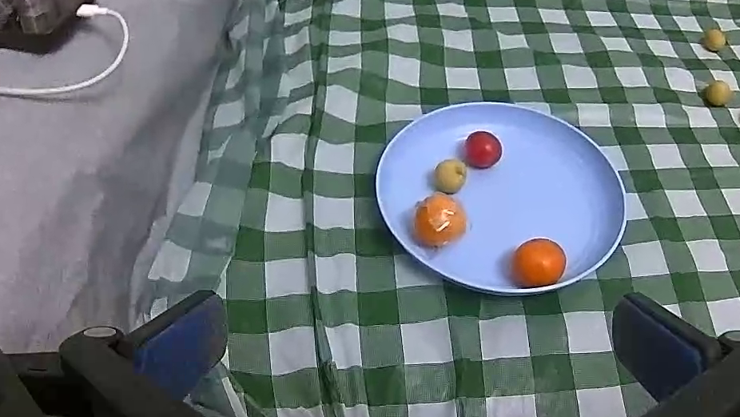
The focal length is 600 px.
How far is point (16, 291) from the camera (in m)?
0.247
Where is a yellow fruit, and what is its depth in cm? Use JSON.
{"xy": [718, 94], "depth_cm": 57.4}
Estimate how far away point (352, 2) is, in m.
0.658
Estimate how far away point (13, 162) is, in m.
0.280
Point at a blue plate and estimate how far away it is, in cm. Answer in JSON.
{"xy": [553, 184], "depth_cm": 48.5}
